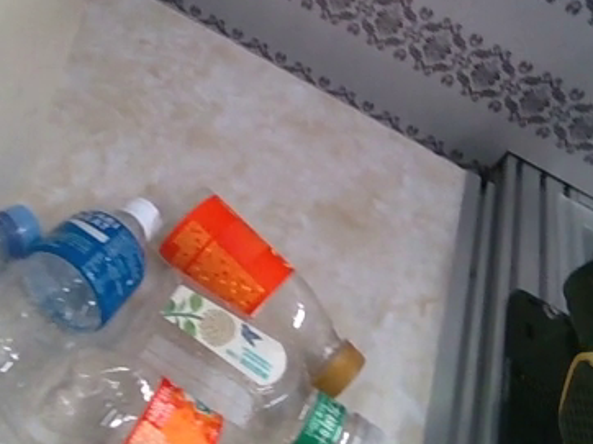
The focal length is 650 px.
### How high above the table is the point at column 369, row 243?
It's 0.0 centimeters up.

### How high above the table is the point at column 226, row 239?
Its height is 6.0 centimeters.

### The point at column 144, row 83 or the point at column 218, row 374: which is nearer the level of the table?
The point at column 144, row 83 is lower.

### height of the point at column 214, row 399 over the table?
Its height is 4.6 centimeters.

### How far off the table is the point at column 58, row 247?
Its height is 6.2 centimeters.

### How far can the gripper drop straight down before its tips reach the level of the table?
I'd estimate 29.0 centimeters.

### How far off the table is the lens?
It's 37.3 centimeters up.

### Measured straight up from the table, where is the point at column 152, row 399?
It's 5.9 centimeters up.

